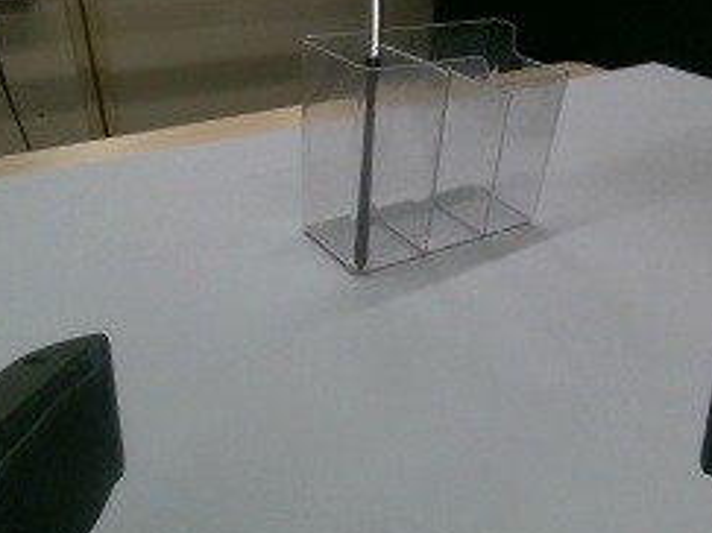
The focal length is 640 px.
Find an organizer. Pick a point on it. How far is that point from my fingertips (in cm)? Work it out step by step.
Where the fingertips would meet: pixel (403, 358), depth ~ 11.4 cm
Organizer: pixel (455, 139), depth ~ 29.9 cm
Forward = object depth - fingertip depth = 29.9 - 11.4 = 18.5 cm
Right of the fingertips ~ 4.0 cm
Down from the fingertips ~ -9.1 cm
Straight-line distance = sqrt(forward**2 + right**2 + down**2) = sqrt(18.5**2 + 4.0**2 + (-9.1)**2) = 21.0 cm
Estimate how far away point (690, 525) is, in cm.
20.5
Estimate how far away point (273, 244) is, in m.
0.340
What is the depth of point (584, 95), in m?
0.577
